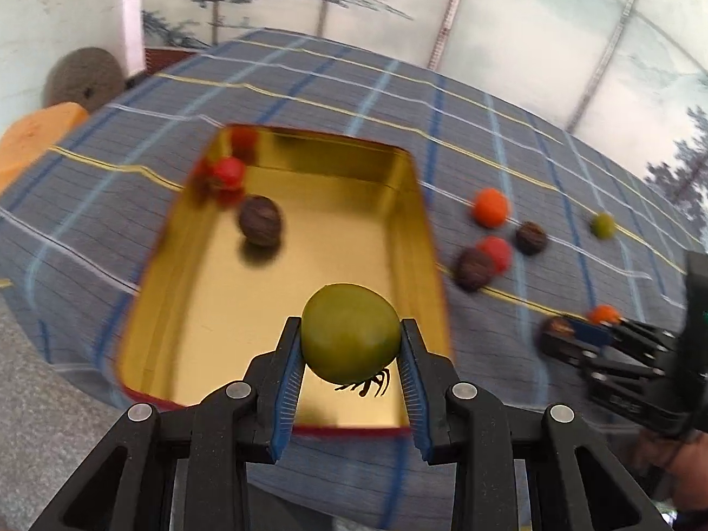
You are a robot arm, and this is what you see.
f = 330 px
Hooking the red fruit located at [493, 246] and towing it leftward across the picture would take it which way, away from the centre or toward the centre?
toward the centre
In a mirror-image copy of the picture, is the red fruit located at [493, 246] farther right than the wrinkled dark brown fruit located at [259, 219]?
no
